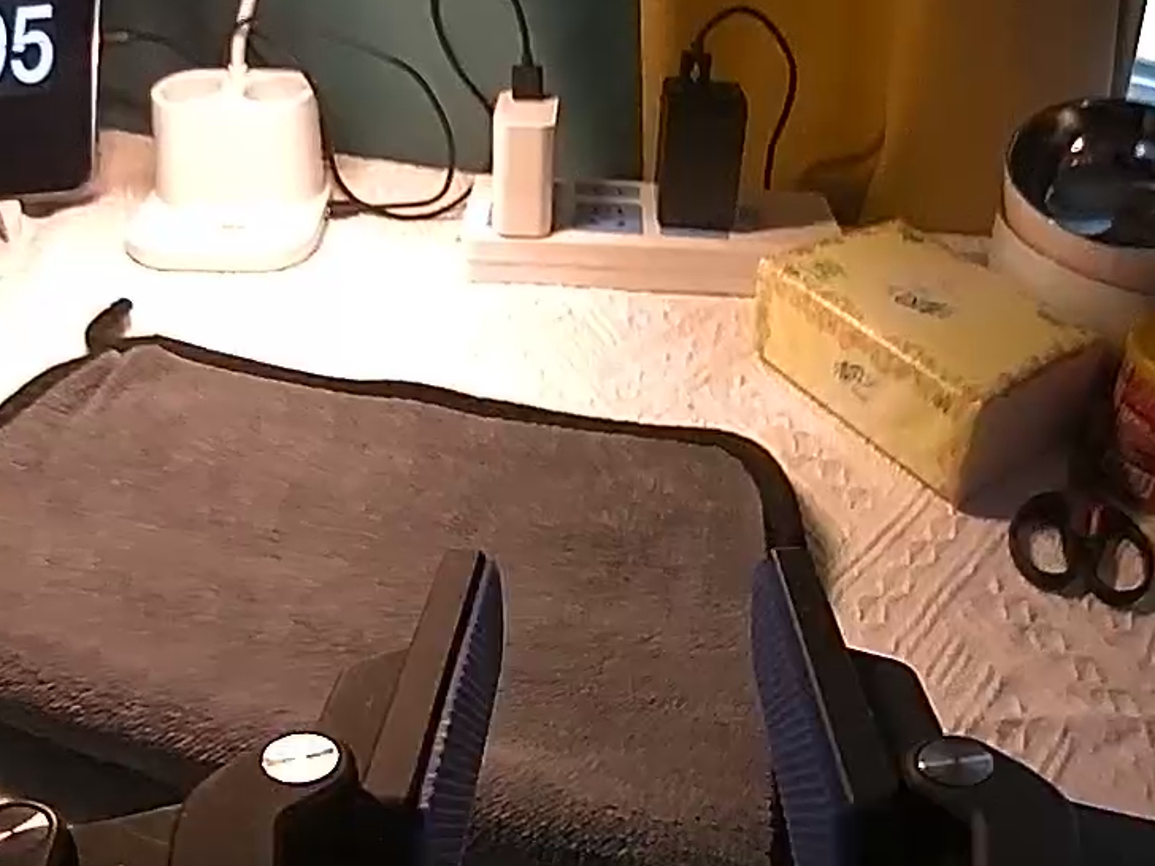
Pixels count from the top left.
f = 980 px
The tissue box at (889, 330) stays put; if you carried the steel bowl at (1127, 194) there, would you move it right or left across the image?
Left.
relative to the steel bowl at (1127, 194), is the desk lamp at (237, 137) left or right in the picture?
Left.
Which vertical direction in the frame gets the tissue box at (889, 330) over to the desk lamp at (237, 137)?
Up.
